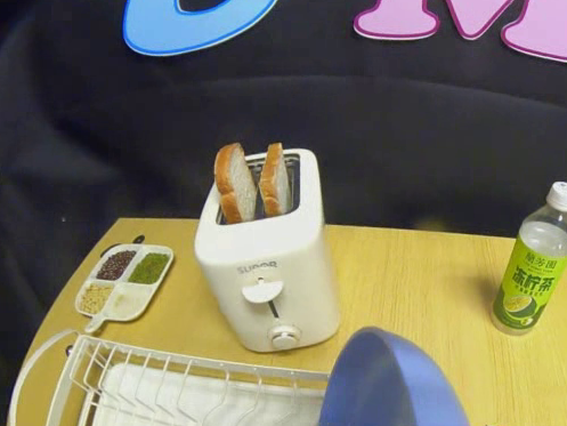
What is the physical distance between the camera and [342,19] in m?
0.45

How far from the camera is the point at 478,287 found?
41.0cm

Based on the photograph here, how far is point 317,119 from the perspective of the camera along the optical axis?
0.54m

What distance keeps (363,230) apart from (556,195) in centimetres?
31.4

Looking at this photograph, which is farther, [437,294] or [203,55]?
[203,55]

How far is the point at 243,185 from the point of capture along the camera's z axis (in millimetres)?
386

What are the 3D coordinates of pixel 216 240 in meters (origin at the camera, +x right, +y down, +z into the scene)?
(-0.059, 0.024, 0.322)

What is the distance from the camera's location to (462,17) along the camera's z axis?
1.318 feet

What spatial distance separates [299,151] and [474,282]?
293 millimetres

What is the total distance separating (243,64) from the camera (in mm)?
511

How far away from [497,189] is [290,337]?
0.43 meters

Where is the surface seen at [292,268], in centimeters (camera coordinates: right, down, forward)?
(0.7, 5.2, 31.0)

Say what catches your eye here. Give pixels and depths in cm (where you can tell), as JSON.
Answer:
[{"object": "wooden table", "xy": [432, 290], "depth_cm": 42.0}, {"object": "blue plate", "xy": [387, 404]}]

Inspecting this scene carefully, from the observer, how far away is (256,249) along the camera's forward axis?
30.5 centimetres

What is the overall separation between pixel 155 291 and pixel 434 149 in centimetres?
46.5

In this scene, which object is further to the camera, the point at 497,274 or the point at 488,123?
the point at 488,123

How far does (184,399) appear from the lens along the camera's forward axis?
33.4 centimetres
